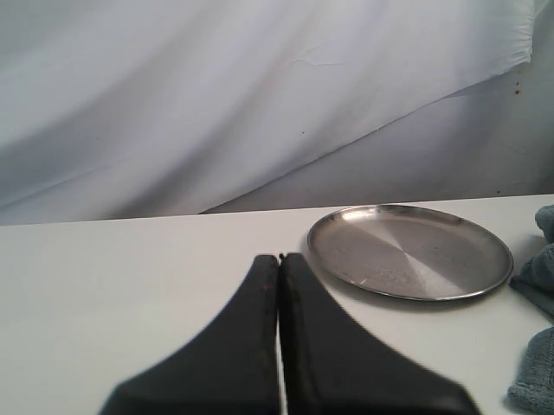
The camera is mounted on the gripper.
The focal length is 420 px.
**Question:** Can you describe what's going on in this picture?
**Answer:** A mostly bare white table holds a round metal tray on its right side, with some crumpled grey-green cloth at the right edge. A draped white sheet hangs behind the table, with a grey area below it. The dark, blurry tips of a gripper reach in from the bottom.

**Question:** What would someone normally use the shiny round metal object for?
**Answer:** Serving or holding food

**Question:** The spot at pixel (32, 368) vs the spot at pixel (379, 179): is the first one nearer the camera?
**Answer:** yes

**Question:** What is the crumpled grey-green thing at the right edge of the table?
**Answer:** A piece of cloth

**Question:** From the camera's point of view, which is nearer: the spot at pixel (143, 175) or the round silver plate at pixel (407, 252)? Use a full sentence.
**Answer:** When the spot at pixel (143, 175) and the round silver plate at pixel (407, 252) are compared by distance to the camera, the closer is the round silver plate at pixel (407, 252).

